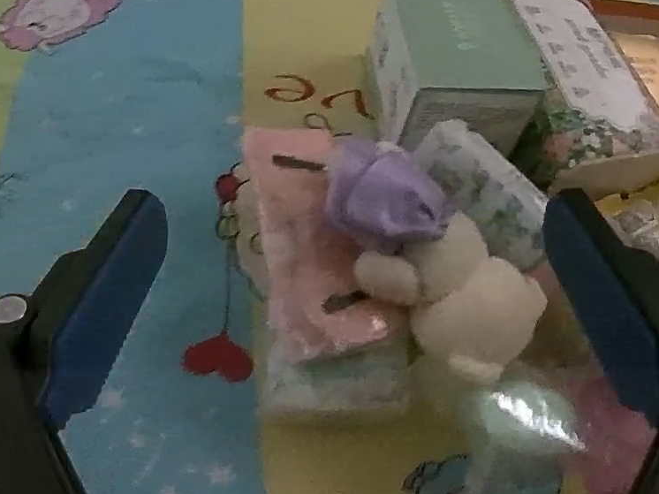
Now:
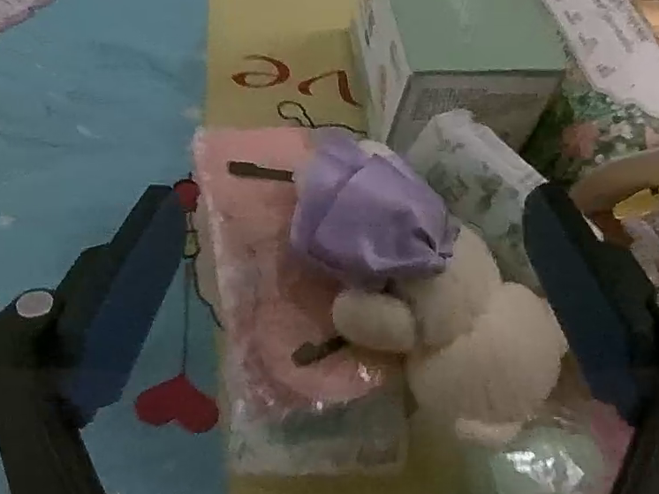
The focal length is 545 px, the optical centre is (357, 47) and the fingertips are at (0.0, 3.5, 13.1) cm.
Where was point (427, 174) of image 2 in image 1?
[429, 169]
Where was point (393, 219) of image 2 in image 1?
[404, 197]
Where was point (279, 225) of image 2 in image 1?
[312, 203]
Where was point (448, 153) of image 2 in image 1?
[447, 153]
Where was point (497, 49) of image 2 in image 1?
[490, 71]
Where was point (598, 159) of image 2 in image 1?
[571, 164]
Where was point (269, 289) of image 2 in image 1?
[305, 252]
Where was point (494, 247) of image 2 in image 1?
[482, 228]
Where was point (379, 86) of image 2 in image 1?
[390, 100]
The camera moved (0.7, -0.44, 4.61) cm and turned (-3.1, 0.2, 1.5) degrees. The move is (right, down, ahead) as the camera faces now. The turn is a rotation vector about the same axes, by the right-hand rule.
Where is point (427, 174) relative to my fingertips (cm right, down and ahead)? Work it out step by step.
Match in image 1: (429, 169)
Lens distortion: small
Corrected for the turn = (429, 169) rotated by (3.1, -0.2, -1.5) degrees = (429, 136)
Shift in y = 136 - 174 = -38 px
Pixels from centre = 136 - 47 = 89 px
Depth = (focal length * move down - pixels from centre * move ahead) / shift = (545 * (-0.44) - 89 * 4.61) / (-38) = (-239.8 - 410.29) / (-38) = -650.09 / (-38) = 17.1 cm
Right of the camera = (x - centre x) * depth / focal length = (427 - 357) * 17.1 / 545 = 2.2 cm
Down from the camera = (y - centre y) * depth / focal length = (174 - 47) * 17.1 / 545 = 4.0 cm
From the fingertips = (right, down, depth) - fingertips = (2.2, 4.0, 17.1) - (0.0, 3.5, 13.1) = (2.2, 0.5, 4.0) cm
Between the fingers? no
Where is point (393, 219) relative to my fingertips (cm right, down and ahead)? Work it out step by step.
Match in image 1: (404, 197)
Lens distortion: small
Corrected for the turn = (404, 197) rotated by (3.1, -0.2, -1.5) degrees = (405, 164)
Shift in y = 164 - 219 = -55 px
Pixels from centre = 164 - 47 = 117 px
Depth = (focal length * move down - pixels from centre * move ahead) / shift = (545 * (-0.44) - 117 * 4.61) / (-55) = (-239.8 - 539.37) / (-55) = -779.17 / (-55) = 14.2 cm
Right of the camera ~ 1.0 cm
Down from the camera ~ 4.7 cm
From the fingertips = (right, down, depth) - fingertips = (1.0, 4.7, 14.2) - (0.0, 3.5, 13.1) = (1.0, 1.2, 1.1) cm
Between the fingers? maybe
